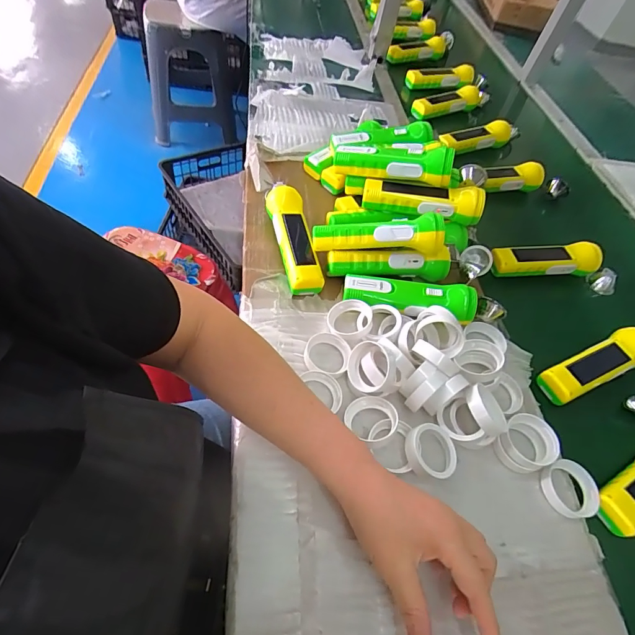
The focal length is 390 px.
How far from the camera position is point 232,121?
5.097ft

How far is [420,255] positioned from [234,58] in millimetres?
1397

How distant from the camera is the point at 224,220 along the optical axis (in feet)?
4.32

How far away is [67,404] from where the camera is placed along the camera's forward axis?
0.18 metres

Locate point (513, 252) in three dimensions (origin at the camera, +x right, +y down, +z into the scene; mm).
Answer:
(276, -91, 542)

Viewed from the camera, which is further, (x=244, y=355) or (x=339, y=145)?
(x=339, y=145)

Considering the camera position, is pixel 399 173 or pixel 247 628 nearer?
pixel 247 628

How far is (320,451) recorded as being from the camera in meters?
0.31

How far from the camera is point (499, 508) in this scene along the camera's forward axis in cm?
36.3

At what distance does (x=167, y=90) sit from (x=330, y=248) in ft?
3.96

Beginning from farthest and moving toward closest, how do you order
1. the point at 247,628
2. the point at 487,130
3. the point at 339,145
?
the point at 487,130
the point at 339,145
the point at 247,628

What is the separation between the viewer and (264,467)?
0.36m

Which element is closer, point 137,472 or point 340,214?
point 137,472

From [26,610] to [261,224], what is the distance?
0.47 metres

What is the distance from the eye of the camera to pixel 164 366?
34.0cm

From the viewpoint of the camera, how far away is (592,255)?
1.719ft

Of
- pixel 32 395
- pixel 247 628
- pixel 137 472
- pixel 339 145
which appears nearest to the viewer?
pixel 32 395

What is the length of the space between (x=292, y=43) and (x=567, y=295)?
700mm

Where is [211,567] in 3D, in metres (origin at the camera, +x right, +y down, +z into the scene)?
(-0.102, 0.240, 0.371)

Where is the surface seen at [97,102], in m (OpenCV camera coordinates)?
(-0.850, -0.830, 1.489)

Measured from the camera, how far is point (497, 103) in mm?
900

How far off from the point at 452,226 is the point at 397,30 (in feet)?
1.96

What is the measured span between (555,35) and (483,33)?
0.15 metres
